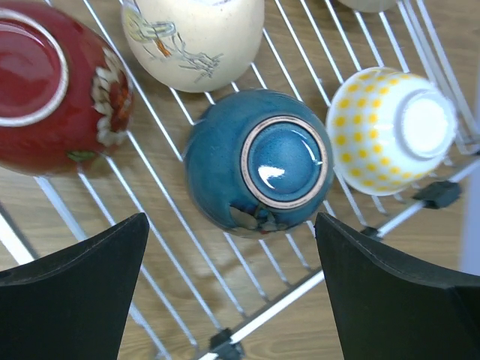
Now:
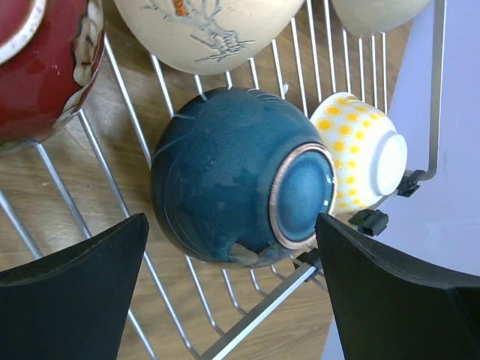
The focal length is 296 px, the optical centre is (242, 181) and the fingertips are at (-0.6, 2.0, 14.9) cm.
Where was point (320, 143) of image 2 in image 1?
[291, 115]
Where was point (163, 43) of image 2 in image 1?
[170, 78]
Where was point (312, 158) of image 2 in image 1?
[285, 129]
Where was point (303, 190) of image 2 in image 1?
[282, 157]
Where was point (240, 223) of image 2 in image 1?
[227, 190]
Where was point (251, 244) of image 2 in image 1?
[241, 206]
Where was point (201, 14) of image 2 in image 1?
[177, 50]
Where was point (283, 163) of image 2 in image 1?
[248, 137]
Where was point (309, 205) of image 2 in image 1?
[294, 170]
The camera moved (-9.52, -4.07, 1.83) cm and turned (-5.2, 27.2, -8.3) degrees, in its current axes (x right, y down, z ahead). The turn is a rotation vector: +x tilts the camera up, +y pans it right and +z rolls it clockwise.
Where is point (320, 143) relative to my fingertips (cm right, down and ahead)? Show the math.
In image 1: (291, 115)
Lens distortion: small
Corrected for the turn = (291, 115) rotated by (5.2, -27.2, 8.3) degrees = (159, 81)
Disparity in x = 159 - 320 = -161 px
Pixels from centre = 159 - 242 = -83 px
Depth = (focal length × move right - pixels from centre × move ahead) / disparity = (296 × (-9.52) - (-83) × 1.83) / (-161) = (-2817.92 - (-151.89)) / (-161) = -2666.03 / (-161) = 16.6 cm
Right of the camera = (x - centre x) × depth / focal length = (320 - 242) × 16.6 / 296 = 4.4 cm
Down from the camera = (y - centre y) × depth / focal length = (143 - 181) × 16.6 / 296 = -2.1 cm
From the fingertips = (right, down, depth) - fingertips = (4.4, -2.1, 16.6) - (-0.6, 2.0, 14.9) = (5.0, -4.1, 1.7) cm
If I closed now, would that point be between the fingertips? no
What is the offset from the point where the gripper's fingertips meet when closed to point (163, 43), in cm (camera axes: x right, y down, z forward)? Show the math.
In image 1: (170, 78)
Lens distortion: small
Corrected for the turn = (170, 78) rotated by (5.2, -27.2, 8.3) degrees = (4, -12)
Disparity in x = 4 - 163 = -159 px
Pixels from centre = 4 - 242 = -238 px
Depth = (focal length × move right - pixels from centre × move ahead) / disparity = (296 × (-9.52) - (-238) × 1.83) / (-159) = (-2817.92 - (-435.54)) / (-159) = -2382.38 / (-159) = 15.0 cm
Right of the camera = (x - centre x) × depth / focal length = (163 - 242) × 15.0 / 296 = -4.0 cm
Down from the camera = (y - centre y) × depth / focal length = (43 - 181) × 15.0 / 296 = -7.0 cm
From the fingertips = (right, down, depth) - fingertips = (-4.0, -7.0, 15.0) - (-0.6, 2.0, 14.9) = (-3.4, -9.0, 0.1) cm
If I closed now, would that point be between the fingertips? no
